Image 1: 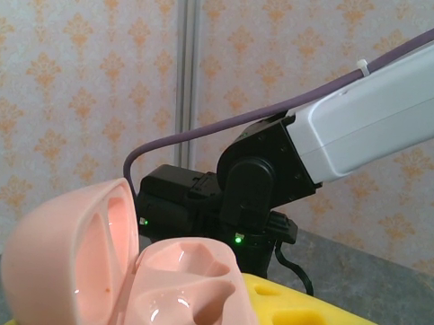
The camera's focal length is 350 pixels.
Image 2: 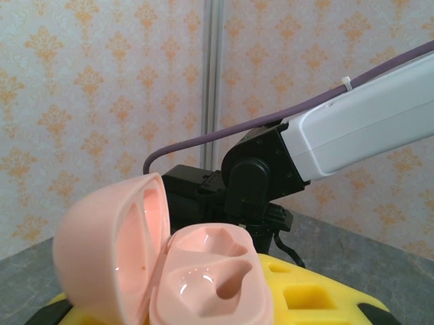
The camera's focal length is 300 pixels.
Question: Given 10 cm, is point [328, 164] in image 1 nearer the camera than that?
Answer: Nope.

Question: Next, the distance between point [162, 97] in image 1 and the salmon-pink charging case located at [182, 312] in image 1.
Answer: It comes to 76.0 cm.

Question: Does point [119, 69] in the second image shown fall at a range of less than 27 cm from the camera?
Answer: Nope.

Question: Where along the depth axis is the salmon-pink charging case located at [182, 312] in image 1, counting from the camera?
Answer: 6.3 cm, roughly.

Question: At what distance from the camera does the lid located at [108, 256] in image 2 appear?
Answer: 5.0 cm or so.

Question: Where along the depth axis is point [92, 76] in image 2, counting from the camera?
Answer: About 55.5 cm from the camera.

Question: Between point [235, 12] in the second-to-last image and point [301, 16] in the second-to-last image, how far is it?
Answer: Looks like 13.9 cm.

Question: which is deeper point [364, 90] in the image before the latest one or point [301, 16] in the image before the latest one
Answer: It's point [301, 16] in the image before the latest one.

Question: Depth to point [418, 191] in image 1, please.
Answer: Maybe 63.4 cm.

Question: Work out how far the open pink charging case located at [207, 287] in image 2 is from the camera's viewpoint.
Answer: The depth is 6.3 cm.

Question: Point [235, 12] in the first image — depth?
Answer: Maybe 72.6 cm.

